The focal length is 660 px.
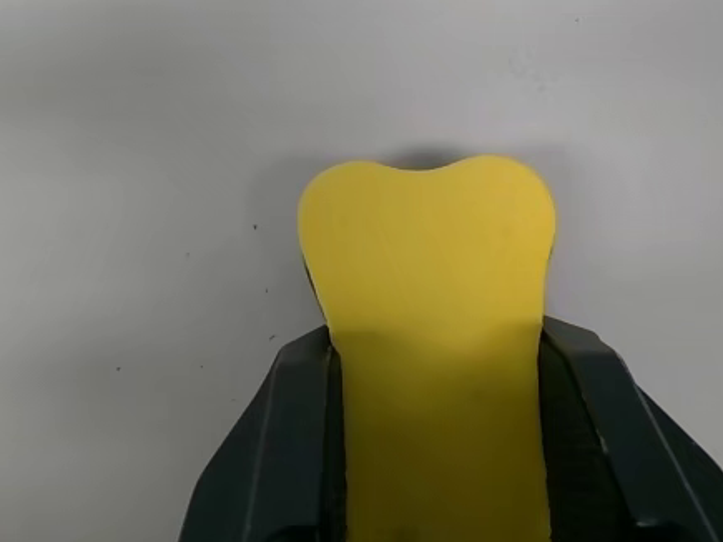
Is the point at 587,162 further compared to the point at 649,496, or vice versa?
the point at 587,162

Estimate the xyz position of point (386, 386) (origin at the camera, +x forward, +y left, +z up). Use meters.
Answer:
(0.085, -0.003, -0.015)

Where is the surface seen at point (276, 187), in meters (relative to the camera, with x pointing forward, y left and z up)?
(0.117, 0.015, 0.015)

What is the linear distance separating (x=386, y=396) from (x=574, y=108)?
0.223 feet

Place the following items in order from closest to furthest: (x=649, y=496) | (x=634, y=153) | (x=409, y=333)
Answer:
(x=649, y=496), (x=409, y=333), (x=634, y=153)

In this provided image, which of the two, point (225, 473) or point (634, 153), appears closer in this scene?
point (225, 473)

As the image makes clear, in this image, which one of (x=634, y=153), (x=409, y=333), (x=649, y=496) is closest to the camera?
(x=649, y=496)

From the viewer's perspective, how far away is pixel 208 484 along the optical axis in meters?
0.066

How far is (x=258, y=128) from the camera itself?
4.67 inches

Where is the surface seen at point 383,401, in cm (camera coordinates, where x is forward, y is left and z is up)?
(8.5, -0.3, -1.7)

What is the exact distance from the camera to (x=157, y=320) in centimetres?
11.2

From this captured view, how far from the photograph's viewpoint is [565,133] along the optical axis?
0.391 feet

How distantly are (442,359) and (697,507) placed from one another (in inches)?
1.36

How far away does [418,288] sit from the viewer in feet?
0.293

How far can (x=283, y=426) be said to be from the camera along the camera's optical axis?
2.74 inches

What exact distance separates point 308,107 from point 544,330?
2.36 inches

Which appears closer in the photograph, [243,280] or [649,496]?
[649,496]

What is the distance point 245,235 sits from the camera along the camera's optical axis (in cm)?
11.5

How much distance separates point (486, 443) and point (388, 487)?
1.4 centimetres

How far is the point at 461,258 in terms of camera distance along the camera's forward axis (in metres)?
0.091

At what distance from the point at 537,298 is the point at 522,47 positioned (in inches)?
2.23

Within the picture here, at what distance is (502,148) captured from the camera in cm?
11.9
